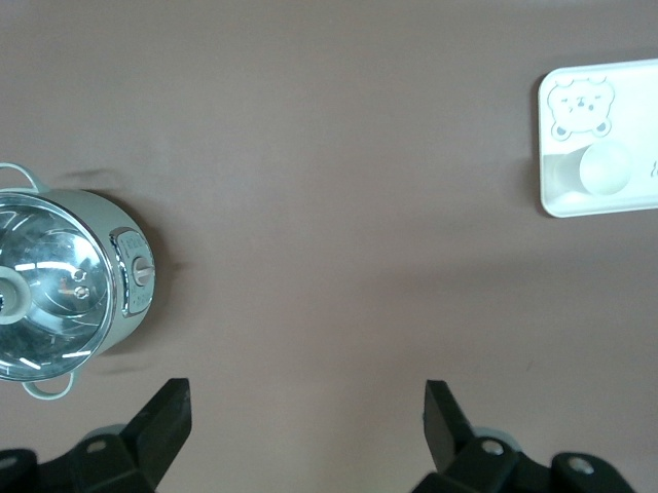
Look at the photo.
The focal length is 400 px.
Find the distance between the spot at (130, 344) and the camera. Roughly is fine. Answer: 64 cm
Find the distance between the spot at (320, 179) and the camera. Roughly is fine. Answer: 61 cm
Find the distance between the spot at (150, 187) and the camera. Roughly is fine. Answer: 61 cm
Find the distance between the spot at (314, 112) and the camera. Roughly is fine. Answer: 60 cm
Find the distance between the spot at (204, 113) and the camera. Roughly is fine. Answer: 60 cm
